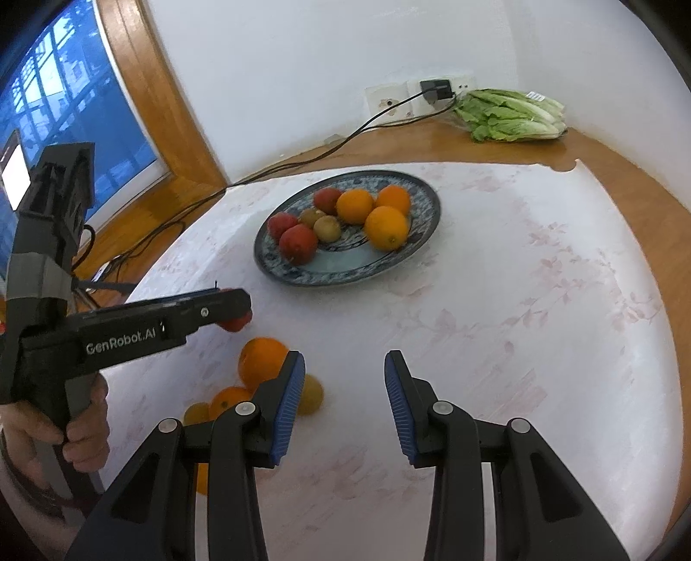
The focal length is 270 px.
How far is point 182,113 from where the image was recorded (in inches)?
13.77

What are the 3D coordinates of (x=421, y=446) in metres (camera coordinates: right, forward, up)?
(0.022, 0.065, -0.045)

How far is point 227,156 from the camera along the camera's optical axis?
0.457 meters

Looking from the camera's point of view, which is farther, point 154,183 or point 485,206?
point 154,183

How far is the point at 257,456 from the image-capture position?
0.063 meters

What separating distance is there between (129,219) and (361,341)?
633mm

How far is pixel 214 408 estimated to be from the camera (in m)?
0.130

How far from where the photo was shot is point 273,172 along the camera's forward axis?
1.469 ft

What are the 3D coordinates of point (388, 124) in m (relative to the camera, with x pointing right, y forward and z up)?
(0.087, 0.473, 0.345)

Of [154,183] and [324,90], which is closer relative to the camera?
[324,90]

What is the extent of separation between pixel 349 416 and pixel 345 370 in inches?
1.15

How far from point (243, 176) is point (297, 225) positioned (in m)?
0.382

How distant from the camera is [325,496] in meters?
0.109

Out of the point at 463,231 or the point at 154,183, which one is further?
the point at 154,183

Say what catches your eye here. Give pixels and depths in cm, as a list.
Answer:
- plugged-in charger [436, 88]: 36.9 cm
- apple [236, 324]: 17.0 cm
- blue-patterned plate [302, 276]: 21.1 cm

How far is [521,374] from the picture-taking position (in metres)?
0.120

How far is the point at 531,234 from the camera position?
179 mm

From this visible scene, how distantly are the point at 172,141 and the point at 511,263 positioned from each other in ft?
1.906
